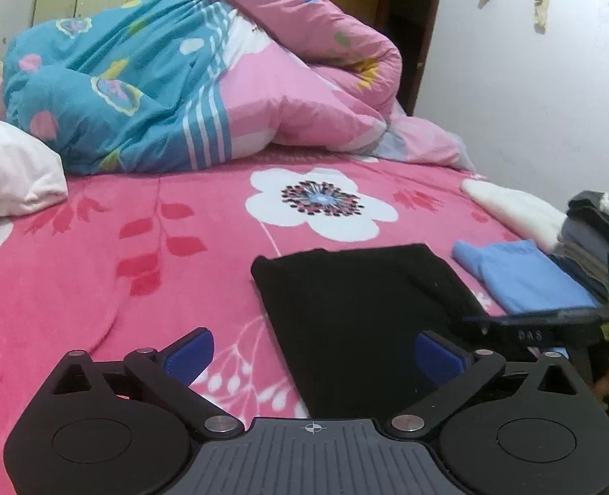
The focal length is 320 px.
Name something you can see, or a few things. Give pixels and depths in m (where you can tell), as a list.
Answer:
- cream cloth (512, 208): 0.565 m
- white pillow (14, 170)
- pink flowered bedspread (144, 242): 0.333 m
- folded black garment (355, 310): 0.268 m

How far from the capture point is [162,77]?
525mm

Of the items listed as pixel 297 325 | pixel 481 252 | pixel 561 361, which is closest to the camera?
pixel 561 361

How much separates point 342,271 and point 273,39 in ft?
2.289

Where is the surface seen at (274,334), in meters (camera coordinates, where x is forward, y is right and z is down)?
(0.254, -0.025, 0.071)

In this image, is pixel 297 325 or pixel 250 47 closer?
pixel 297 325

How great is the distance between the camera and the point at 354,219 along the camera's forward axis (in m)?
0.463

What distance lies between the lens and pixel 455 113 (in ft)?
5.564

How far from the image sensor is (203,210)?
1.380ft

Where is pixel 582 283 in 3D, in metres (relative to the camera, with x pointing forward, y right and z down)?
(0.369, 0.458, 0.055)

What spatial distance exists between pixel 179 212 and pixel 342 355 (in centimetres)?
29.7

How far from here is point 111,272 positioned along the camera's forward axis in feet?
0.910

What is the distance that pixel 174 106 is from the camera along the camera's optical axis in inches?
19.23

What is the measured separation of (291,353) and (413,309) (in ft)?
0.407

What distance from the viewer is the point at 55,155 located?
0.376 m

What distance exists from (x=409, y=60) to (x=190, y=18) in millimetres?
2052

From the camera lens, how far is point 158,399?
67 millimetres

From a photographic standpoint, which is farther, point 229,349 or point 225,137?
point 225,137
